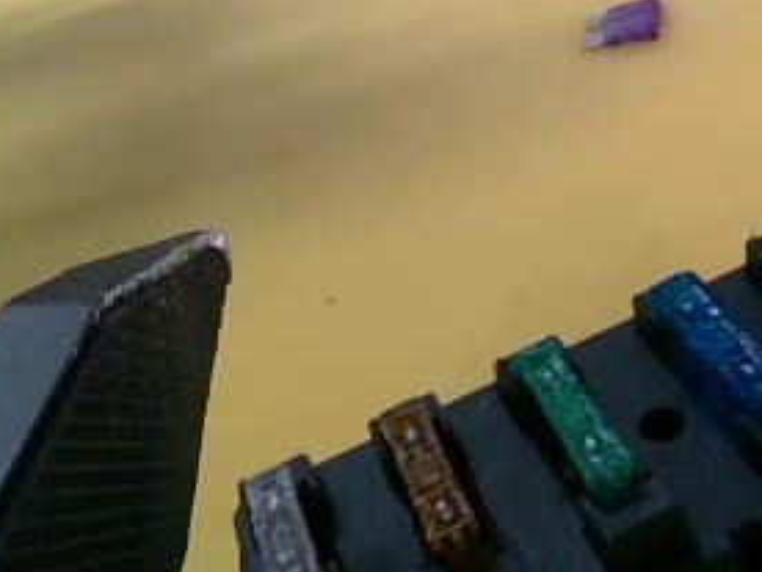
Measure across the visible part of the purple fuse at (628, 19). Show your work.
True span: about 1.7 cm
Edge pixels: (586, 26), (660, 15)
Span in the image = sqrt((660 - 586)^2 + (26 - 15)^2) = 75 px
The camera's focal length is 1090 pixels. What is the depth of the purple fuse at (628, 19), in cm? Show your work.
Depth = focal length * true span / span in the image = 1090 * 1.7 / 75 = 24.7 cm
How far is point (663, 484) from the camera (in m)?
0.107
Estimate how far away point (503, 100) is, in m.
0.226
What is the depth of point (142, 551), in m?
0.086
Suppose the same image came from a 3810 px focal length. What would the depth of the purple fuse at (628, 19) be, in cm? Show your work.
Depth = focal length * true span / span in the image = 3810 * 1.7 / 75 = 86.4 cm
